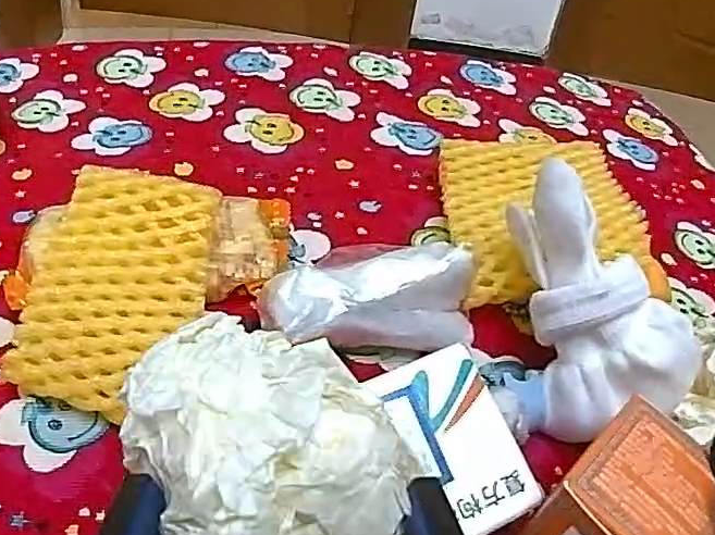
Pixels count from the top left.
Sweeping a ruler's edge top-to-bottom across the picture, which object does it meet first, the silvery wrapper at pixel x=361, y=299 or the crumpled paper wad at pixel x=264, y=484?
The silvery wrapper
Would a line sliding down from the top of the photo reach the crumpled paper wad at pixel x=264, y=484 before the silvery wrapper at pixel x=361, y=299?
No
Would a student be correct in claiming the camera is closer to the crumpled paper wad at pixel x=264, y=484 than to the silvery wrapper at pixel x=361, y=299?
Yes
